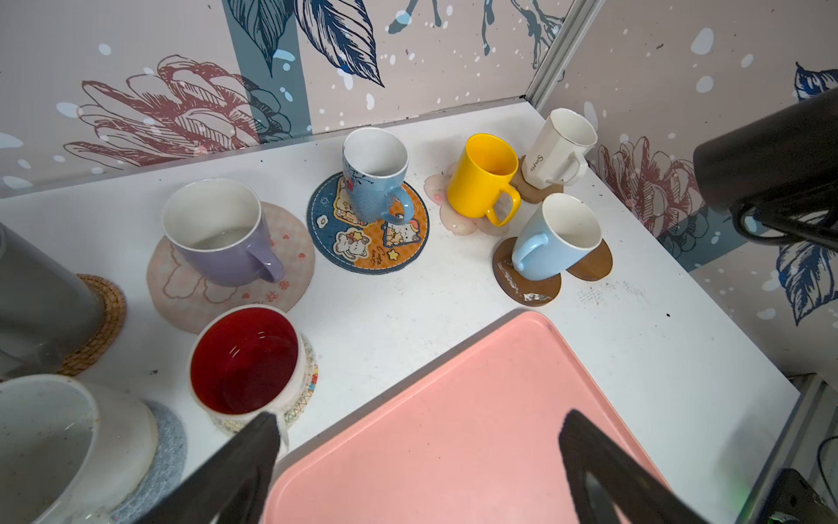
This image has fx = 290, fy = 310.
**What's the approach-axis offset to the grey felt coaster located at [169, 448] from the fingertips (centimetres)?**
It's 9.9 centimetres.

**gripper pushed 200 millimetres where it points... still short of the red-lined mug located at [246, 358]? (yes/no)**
No.

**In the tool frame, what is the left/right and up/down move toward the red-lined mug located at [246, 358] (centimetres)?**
In the gripper's own frame, pointing the fingers straight at the red-lined mug located at [246, 358] calls for a shift of 17.6 centimetres left and 13.8 centimetres down.

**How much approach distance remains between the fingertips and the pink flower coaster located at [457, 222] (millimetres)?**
386 millimetres or so.

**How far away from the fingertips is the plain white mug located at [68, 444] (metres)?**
Roughly 0.333 metres.

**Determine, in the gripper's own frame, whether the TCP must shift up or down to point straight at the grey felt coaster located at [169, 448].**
In the gripper's frame, pointing straight at the grey felt coaster located at [169, 448] requires the gripper to move down.

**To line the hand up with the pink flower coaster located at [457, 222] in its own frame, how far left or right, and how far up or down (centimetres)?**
Move the gripper 6.6 centimetres right and 8.2 centimetres down.

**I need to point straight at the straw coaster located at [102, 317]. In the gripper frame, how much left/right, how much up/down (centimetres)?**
The sideways and vertical offset from the gripper's axis to the straw coaster located at [102, 317] is 31.9 centimetres left and 9.8 centimetres down.

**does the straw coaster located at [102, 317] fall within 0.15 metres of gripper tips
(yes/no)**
No.

